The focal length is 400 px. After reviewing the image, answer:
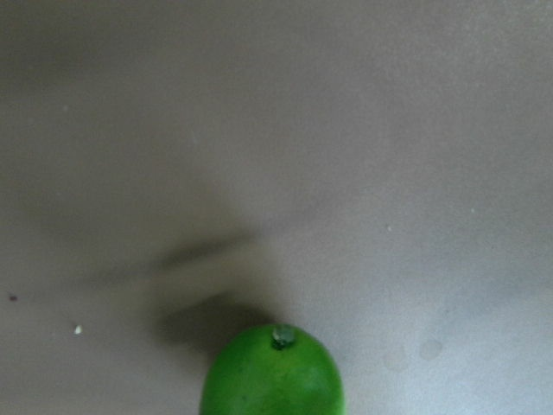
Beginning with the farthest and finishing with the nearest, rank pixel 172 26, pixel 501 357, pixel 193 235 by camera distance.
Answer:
pixel 501 357, pixel 193 235, pixel 172 26

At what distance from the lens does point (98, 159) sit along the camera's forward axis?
0.126m

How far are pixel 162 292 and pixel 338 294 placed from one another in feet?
0.222

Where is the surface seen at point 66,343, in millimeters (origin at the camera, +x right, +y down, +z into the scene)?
(-80, 52, 151)

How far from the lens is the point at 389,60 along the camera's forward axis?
0.127 m

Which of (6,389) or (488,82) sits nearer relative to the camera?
(488,82)

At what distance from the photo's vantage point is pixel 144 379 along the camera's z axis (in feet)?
0.531

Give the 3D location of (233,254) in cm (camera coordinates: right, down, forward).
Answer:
(-1.6, 1.8, 14.6)

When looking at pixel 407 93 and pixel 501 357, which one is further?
pixel 501 357

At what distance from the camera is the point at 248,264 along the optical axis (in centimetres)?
14.8

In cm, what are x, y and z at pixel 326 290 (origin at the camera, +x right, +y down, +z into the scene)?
(1.9, 3.3, 15.7)

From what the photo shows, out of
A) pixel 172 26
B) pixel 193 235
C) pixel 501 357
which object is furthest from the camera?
pixel 501 357

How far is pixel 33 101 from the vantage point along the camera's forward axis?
117 millimetres

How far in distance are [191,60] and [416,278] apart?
0.117m

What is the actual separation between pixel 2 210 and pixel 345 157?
0.114 metres

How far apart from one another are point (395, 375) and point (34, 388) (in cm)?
15.1

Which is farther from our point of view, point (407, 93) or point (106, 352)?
point (106, 352)

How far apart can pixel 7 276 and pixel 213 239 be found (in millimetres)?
72

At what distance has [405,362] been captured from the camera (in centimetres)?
17.8

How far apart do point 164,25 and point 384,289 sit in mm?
123

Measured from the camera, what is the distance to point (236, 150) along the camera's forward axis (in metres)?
0.131

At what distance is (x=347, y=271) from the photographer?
155 mm

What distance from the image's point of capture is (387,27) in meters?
0.123
